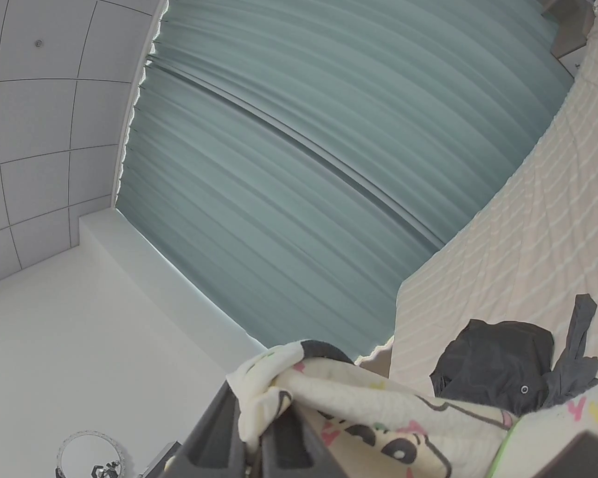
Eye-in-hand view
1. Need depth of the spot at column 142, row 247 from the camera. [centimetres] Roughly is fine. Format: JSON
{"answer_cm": 208}
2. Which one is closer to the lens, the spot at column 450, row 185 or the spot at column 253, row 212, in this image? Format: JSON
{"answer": "spot at column 450, row 185"}
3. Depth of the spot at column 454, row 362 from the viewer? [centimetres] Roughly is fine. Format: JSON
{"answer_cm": 43}
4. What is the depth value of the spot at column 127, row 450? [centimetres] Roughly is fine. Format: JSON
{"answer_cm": 103}
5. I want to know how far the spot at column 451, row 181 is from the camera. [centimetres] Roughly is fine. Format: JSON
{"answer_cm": 123}
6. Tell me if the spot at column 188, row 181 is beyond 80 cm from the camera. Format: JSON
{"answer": true}
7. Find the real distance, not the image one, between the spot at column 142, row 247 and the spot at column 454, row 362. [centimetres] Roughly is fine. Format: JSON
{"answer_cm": 253}
